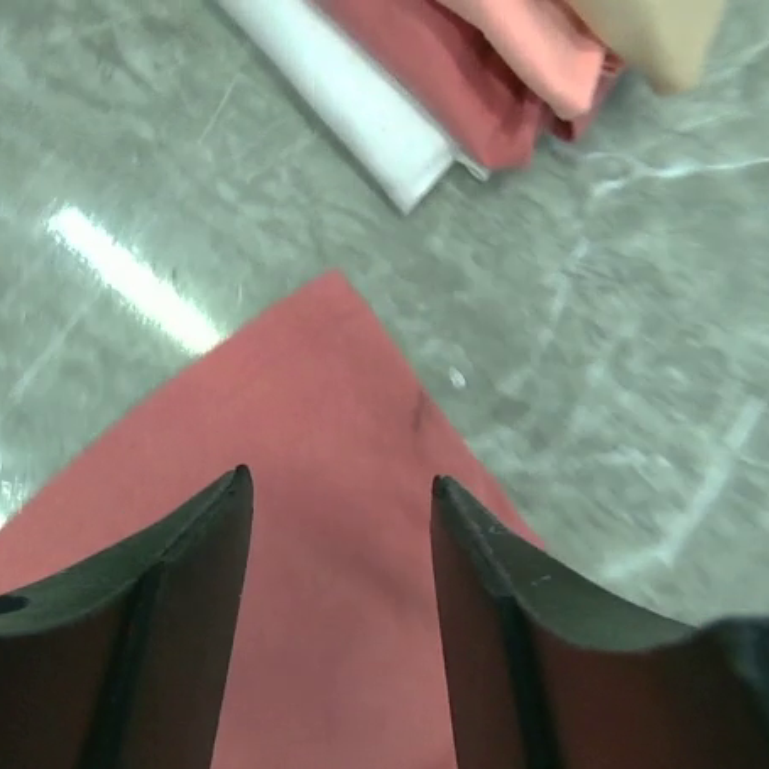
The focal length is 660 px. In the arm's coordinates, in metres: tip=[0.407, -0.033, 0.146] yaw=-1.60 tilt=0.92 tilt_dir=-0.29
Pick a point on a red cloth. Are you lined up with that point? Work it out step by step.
Red cloth: pixel (337, 722)
Going straight down, the gripper lands at: (252, 450)
Gap right in the picture: about 0.038 m
Gap up in the picture: about -0.120 m
Picture right, in the arm's axes = (cos(yaw), sin(yaw)) = (cos(-1.60), sin(-1.60)) = (-0.029, -1.000)
Picture up, in the arm's axes = (-sin(yaw), cos(yaw)) = (1.000, -0.029)
Move = gap right * picture right + gap up * picture up = 0.038 * (-0.029, -1.000) + (-0.120) * (1.000, -0.029) = (-0.121, -0.035) m
Goal = tip + move = (0.407, -0.033) + (-0.121, -0.035) = (0.286, -0.068) m
Length of the move = sqrt((-0.121)^2 + (-0.035)^2) = 0.126 m
Lined up (within 0.02 m)? 0.126 >= 0.02, so no
